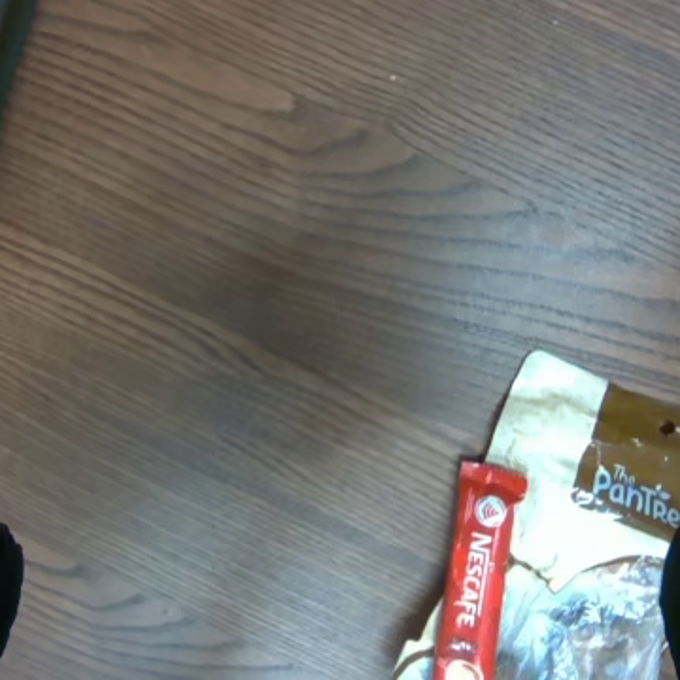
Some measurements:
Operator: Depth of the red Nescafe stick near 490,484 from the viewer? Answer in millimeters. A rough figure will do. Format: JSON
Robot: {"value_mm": 309}
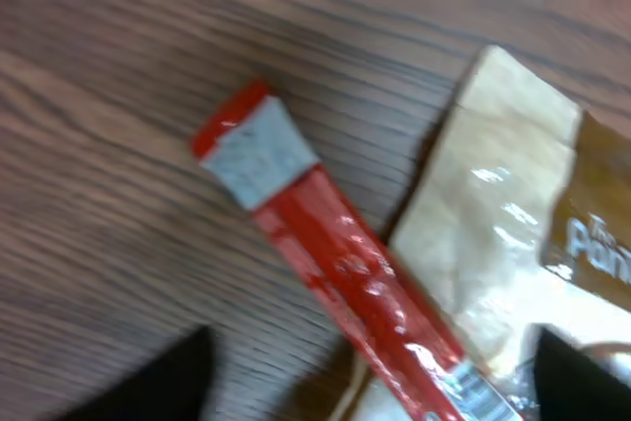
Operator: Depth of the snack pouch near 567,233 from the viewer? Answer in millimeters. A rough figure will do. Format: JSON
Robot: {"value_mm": 132}
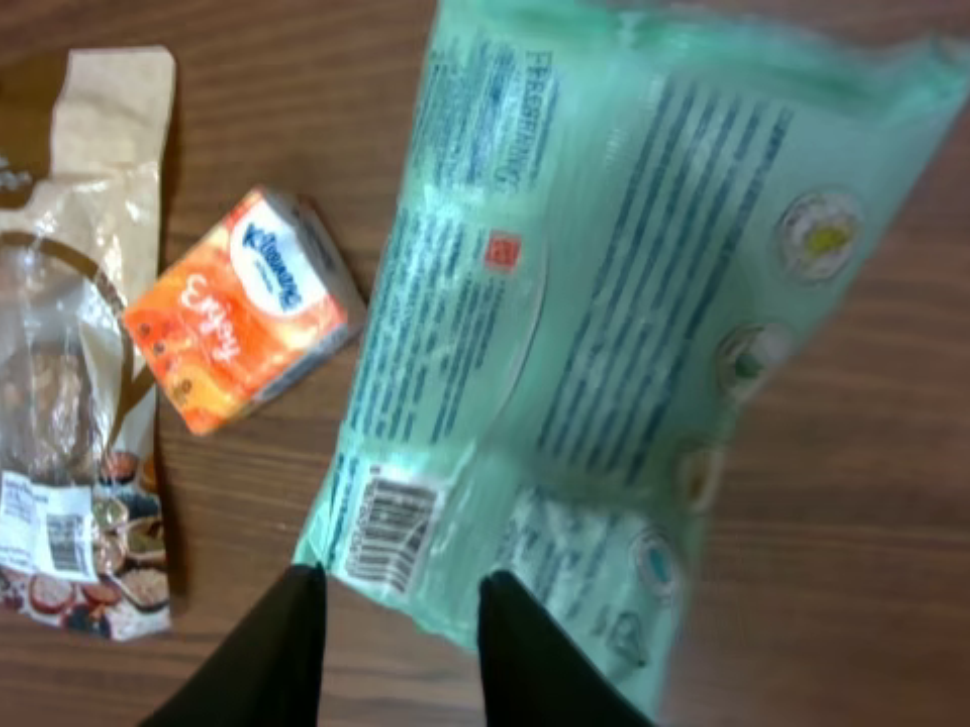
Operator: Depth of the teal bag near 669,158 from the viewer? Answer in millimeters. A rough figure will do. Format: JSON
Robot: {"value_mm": 92}
